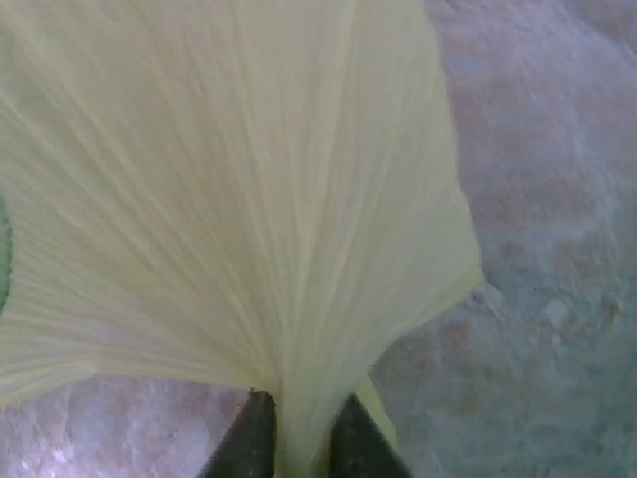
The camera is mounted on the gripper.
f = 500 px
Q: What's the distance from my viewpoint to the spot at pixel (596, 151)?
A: In this image, the depth of the spot at pixel (596, 151) is roughly 11.7 centimeters.
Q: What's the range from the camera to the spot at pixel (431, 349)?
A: From the viewpoint of this photo, the spot at pixel (431, 349) is 11.5 centimeters away.
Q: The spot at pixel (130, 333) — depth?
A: From where the picture was taken, the spot at pixel (130, 333) is about 10.9 centimeters away.
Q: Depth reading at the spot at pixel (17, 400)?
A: The depth of the spot at pixel (17, 400) is 10.9 centimeters.
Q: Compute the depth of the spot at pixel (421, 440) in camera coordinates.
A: Relative to the camera, the spot at pixel (421, 440) sits at a depth of 11.5 centimeters.
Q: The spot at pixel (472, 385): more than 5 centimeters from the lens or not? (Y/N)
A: Y
